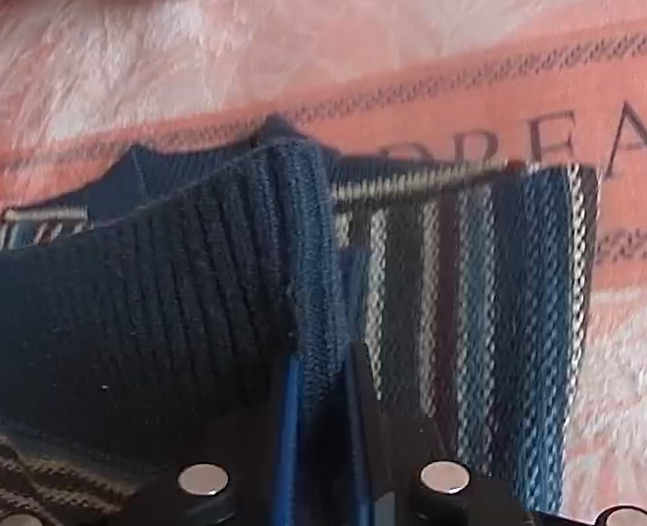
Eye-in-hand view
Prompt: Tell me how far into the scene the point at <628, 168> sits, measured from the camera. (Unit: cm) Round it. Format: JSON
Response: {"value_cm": 24}

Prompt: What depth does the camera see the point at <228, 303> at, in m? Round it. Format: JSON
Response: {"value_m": 0.14}

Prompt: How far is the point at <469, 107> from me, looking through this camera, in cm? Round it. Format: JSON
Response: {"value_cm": 30}

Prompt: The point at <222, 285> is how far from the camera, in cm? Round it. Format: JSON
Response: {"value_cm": 14}

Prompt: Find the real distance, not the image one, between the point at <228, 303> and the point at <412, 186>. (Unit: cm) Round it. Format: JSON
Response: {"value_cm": 16}

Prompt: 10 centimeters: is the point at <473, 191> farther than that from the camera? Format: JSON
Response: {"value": true}

